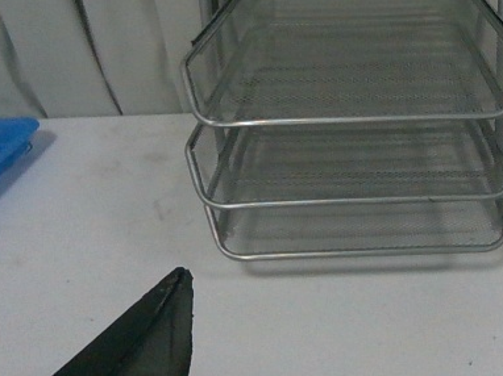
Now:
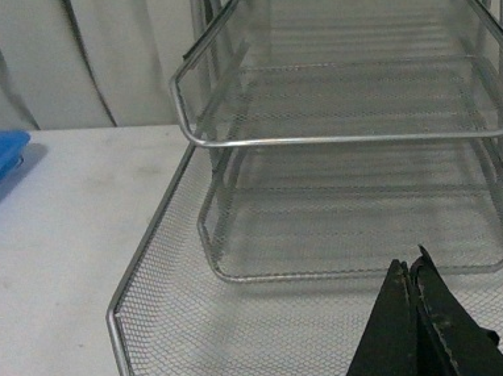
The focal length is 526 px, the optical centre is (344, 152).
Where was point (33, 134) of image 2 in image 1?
[41, 122]
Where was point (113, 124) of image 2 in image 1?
[120, 112]
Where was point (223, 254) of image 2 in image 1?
[228, 234]
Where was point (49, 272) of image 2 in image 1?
[59, 252]
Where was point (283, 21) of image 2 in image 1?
[287, 12]
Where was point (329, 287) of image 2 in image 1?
[331, 266]
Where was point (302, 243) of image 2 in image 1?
[304, 226]
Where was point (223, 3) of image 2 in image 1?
out of view
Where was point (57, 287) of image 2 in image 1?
[67, 265]
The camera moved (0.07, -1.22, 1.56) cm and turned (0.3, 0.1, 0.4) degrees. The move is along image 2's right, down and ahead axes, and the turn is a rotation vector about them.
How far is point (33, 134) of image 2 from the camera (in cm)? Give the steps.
In image 1: (41, 122)
Lens distortion: small
Without the rotation = (41, 122) rotated by (-0.3, -0.1, -0.4) degrees = (40, 127)
Disparity in x = 40 - 33 = 7 px, too small to triangulate
Estimated depth ≈ 74.8 cm
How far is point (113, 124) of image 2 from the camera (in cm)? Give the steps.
In image 1: (120, 112)
Lens distortion: small
Without the rotation = (120, 112) rotated by (-0.3, -0.1, -0.4) degrees = (119, 116)
Disparity in y = 116 - 124 = -8 px, too small to triangulate
Estimated depth ≈ 74.5 cm
